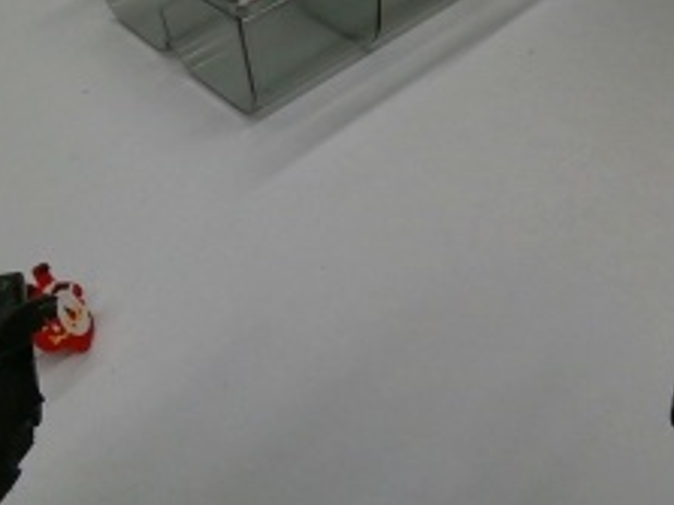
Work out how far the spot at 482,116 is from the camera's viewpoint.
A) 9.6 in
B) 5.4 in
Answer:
A
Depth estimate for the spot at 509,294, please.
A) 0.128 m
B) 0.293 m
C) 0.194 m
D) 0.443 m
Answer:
C
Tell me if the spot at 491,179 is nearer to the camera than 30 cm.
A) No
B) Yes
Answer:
B
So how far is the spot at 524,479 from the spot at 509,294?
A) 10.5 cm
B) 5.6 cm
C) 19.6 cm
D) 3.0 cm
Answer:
B
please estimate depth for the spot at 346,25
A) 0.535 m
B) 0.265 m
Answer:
B
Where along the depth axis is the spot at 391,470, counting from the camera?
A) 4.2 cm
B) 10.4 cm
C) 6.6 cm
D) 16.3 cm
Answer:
D
